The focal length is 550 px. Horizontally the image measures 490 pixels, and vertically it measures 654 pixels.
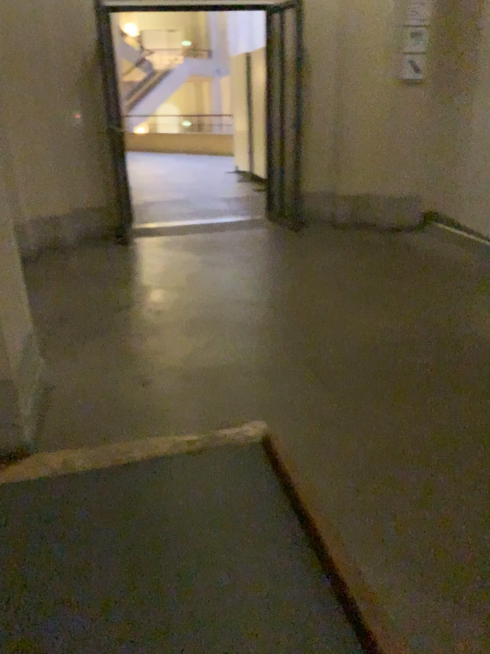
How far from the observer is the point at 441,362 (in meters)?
2.84

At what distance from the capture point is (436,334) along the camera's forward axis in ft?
10.4

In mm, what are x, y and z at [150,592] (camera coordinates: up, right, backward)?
(-724, -248, -1455)

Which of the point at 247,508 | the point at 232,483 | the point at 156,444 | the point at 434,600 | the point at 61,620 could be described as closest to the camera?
the point at 61,620

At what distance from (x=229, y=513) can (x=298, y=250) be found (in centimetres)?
347

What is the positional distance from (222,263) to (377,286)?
4.42 feet

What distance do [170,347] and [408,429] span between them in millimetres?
1403

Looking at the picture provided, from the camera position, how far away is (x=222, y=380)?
108 inches

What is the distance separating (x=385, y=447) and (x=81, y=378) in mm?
1522

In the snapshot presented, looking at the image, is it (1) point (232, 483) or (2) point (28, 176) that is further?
(2) point (28, 176)

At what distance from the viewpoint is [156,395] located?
2.61 meters

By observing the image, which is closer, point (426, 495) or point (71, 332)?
point (426, 495)

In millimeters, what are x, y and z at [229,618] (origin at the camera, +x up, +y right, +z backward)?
(-741, -35, -1363)

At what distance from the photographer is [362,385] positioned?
2.64m

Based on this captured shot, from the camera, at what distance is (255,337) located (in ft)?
10.5

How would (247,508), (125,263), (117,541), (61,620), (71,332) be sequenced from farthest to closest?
(125,263), (71,332), (247,508), (117,541), (61,620)

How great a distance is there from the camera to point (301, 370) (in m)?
2.81

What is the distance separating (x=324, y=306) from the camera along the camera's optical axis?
364 centimetres

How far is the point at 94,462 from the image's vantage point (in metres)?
2.08

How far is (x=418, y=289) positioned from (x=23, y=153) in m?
3.52

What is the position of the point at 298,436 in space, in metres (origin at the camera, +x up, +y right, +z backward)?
(-0.48, 0.23, -2.26)

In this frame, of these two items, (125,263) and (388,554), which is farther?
(125,263)

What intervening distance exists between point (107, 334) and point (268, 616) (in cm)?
220
